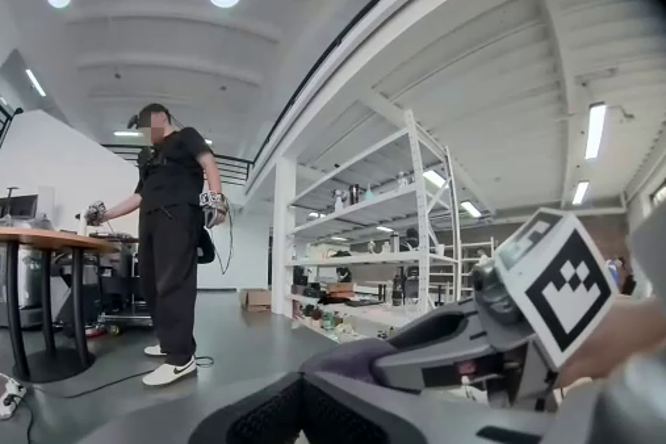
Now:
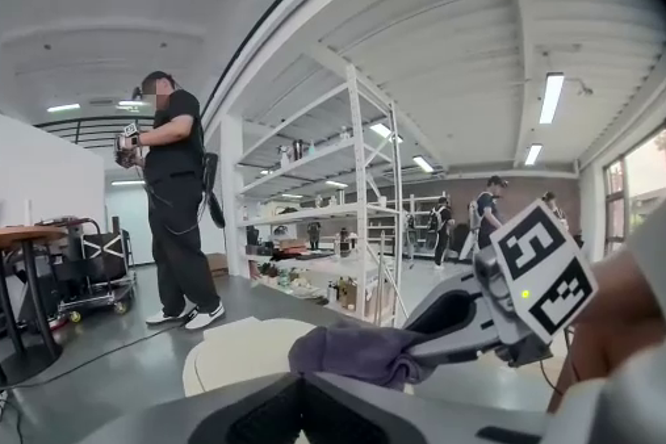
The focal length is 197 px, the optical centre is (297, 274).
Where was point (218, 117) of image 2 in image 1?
[273, 159]
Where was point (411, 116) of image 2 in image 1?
[459, 160]
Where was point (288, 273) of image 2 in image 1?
[332, 317]
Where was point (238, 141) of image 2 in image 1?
[292, 183]
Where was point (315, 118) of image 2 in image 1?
[373, 164]
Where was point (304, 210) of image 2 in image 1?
[355, 255]
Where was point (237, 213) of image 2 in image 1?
[286, 252]
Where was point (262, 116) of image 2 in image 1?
[314, 160]
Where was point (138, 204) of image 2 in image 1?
hidden
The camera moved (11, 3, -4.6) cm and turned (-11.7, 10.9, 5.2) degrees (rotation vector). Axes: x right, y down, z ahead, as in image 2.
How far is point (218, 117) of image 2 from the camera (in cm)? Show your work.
In image 1: (273, 159)
Lens distortion: too large to triangulate
Estimated depth: about 245.3 cm
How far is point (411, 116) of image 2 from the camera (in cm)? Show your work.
In image 1: (459, 160)
Lens distortion: too large to triangulate
Estimated depth: about 258.7 cm
